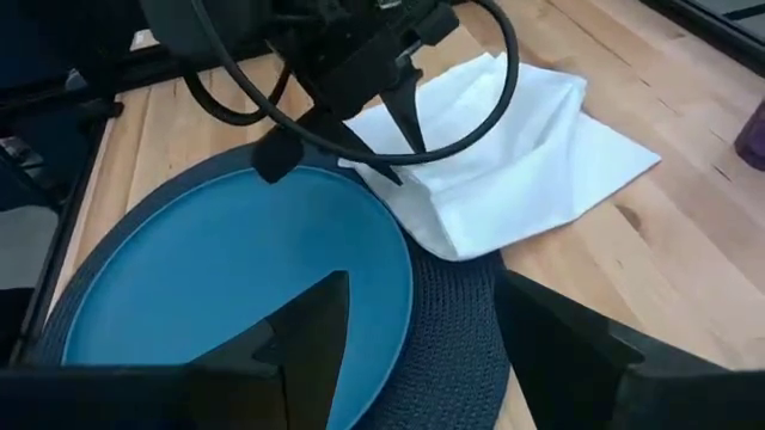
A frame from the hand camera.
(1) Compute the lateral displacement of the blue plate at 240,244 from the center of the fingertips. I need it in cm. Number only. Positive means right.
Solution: -13.9
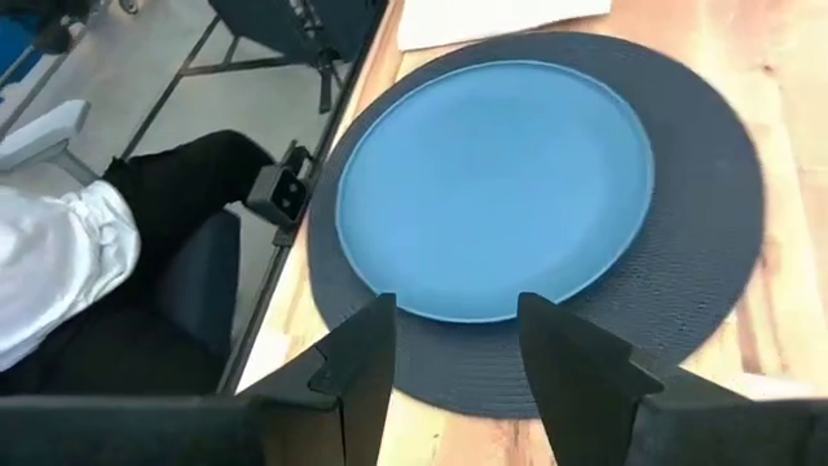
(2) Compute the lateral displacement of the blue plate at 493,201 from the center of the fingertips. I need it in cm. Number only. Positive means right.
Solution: +5.6
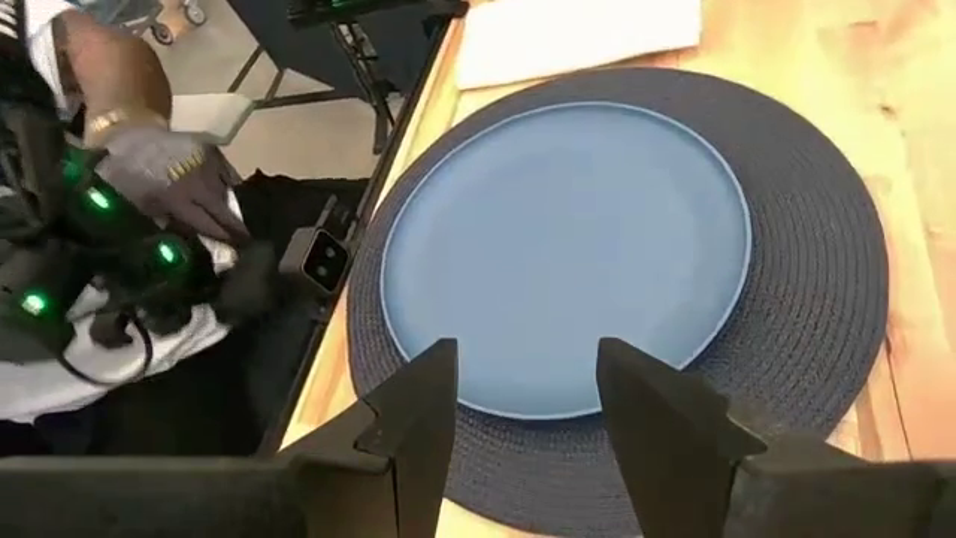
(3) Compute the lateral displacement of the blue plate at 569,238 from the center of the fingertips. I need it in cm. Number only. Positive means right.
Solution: +5.6
